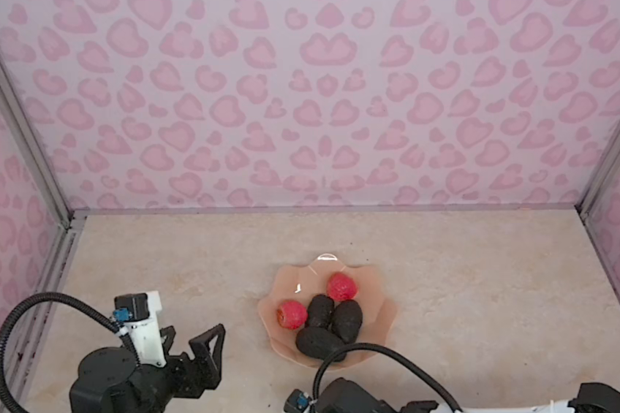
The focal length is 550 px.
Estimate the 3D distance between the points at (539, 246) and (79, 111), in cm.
99.6
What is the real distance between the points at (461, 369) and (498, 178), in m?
0.467
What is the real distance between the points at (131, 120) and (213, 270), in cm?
34.3
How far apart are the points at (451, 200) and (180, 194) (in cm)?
62.1
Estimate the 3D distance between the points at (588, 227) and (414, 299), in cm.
50.0
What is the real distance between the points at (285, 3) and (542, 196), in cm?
73.0
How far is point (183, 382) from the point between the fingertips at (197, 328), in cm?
10.6
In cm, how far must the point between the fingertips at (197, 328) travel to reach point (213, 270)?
38.5
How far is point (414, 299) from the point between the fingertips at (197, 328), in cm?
48.9
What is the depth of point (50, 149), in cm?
113.9
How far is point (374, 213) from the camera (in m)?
1.233
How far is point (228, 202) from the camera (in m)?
1.260
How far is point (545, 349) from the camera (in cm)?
100.5
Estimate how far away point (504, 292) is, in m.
1.094
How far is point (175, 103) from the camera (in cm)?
106.4
